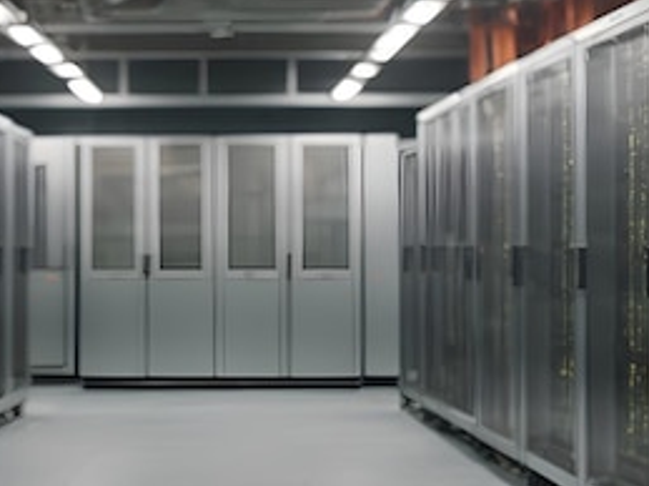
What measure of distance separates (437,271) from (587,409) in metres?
3.61

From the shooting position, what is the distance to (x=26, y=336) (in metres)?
10.2

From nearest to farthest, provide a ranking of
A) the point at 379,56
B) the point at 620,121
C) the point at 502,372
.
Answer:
the point at 620,121 < the point at 502,372 < the point at 379,56

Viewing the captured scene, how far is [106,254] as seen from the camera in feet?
39.7

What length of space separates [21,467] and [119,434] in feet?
4.91

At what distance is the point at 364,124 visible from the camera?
507 inches

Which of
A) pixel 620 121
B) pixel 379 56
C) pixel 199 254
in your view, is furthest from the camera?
pixel 199 254

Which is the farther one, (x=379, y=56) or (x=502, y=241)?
(x=379, y=56)

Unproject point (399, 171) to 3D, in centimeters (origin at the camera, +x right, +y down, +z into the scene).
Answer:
(60, -58, 1099)

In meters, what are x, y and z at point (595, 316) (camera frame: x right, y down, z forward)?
(1.09, 0.30, 5.61)

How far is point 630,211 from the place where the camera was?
5266 millimetres

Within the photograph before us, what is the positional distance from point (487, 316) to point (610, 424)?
218 centimetres

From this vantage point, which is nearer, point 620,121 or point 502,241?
point 620,121

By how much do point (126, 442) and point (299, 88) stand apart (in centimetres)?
520

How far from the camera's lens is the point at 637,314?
17.4 feet

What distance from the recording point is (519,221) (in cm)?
676

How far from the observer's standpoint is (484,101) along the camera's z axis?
760 cm

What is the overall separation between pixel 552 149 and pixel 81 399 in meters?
6.05

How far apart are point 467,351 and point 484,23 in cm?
351

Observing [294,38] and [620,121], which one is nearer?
[620,121]

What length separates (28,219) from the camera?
10082 mm

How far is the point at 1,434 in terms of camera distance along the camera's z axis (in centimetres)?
887

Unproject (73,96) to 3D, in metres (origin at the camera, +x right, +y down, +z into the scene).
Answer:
(-2.37, -1.39, 12.57)
